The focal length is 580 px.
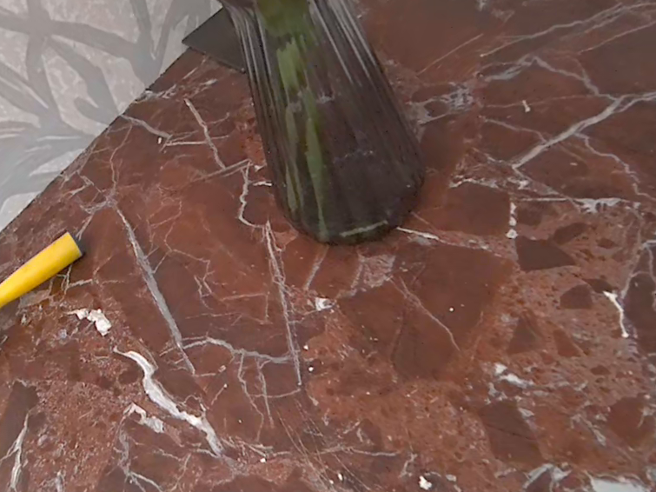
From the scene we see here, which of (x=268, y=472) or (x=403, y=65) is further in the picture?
(x=403, y=65)

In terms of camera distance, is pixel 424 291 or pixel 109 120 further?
pixel 109 120

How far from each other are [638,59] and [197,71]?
15.51 inches

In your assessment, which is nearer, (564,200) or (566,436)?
(566,436)

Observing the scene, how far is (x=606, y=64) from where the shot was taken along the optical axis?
0.496 m

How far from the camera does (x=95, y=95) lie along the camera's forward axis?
695 millimetres

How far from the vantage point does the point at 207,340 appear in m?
0.427

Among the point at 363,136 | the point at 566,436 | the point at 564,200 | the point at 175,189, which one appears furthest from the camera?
the point at 175,189

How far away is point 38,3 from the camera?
60.1cm

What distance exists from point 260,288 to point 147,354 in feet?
0.318

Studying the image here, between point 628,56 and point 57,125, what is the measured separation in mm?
551

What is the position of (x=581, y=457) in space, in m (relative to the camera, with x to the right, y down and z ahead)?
(0.109, 0.091, 0.338)

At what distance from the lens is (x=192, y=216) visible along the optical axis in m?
0.515

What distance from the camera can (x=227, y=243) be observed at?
1.580 feet

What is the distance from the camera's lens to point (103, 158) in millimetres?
610

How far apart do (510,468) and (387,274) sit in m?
0.130

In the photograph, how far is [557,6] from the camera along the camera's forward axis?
551 millimetres

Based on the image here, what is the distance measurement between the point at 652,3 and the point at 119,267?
17.51 inches

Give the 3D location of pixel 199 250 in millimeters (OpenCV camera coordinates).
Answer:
(-107, 4, 486)

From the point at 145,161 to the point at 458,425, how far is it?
37.7cm

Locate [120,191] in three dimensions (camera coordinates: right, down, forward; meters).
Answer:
(-0.208, -0.051, 0.567)

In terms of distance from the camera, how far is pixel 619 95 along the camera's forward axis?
476 millimetres

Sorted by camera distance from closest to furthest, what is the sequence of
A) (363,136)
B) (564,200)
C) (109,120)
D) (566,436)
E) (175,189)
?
(566,436), (363,136), (564,200), (175,189), (109,120)
